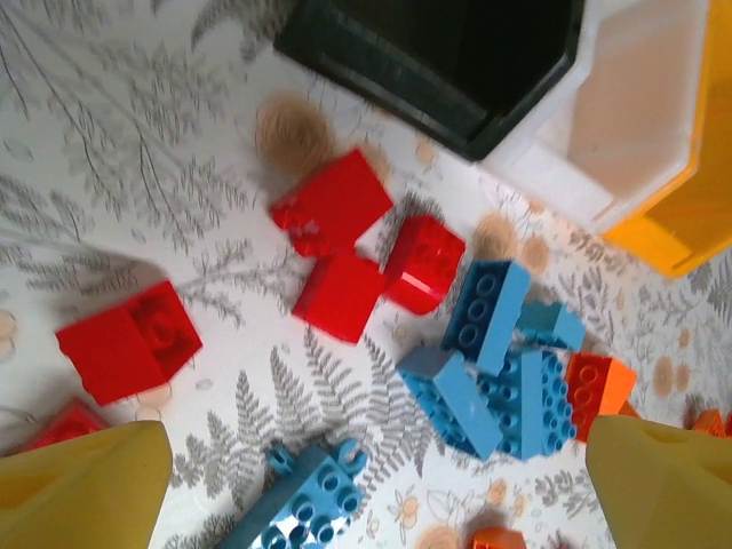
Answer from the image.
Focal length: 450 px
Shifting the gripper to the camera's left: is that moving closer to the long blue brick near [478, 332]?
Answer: no
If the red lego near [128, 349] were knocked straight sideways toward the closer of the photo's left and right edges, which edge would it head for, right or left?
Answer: left
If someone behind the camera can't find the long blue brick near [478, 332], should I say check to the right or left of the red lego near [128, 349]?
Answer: right
